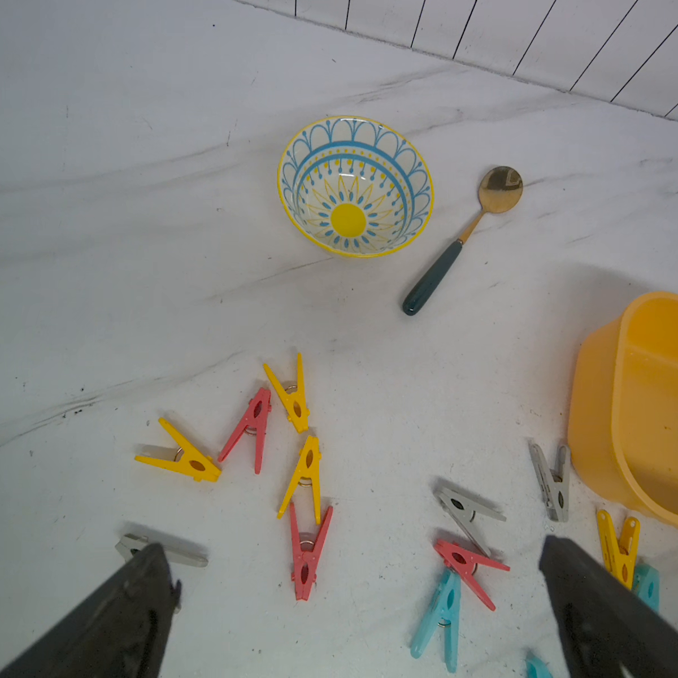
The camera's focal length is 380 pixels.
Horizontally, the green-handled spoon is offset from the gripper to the right.
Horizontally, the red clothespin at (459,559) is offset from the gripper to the right.
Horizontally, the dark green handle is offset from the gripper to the right.
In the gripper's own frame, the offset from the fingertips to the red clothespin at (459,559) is 84mm right, 169mm down and 116mm forward.
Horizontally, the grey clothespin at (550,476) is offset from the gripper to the right.
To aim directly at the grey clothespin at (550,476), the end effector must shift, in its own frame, down.
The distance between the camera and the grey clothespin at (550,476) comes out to 299mm.
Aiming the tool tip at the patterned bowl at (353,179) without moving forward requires 10mm right and 54mm up.
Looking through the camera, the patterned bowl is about 337mm away.
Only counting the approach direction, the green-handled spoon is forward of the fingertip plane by 320mm.
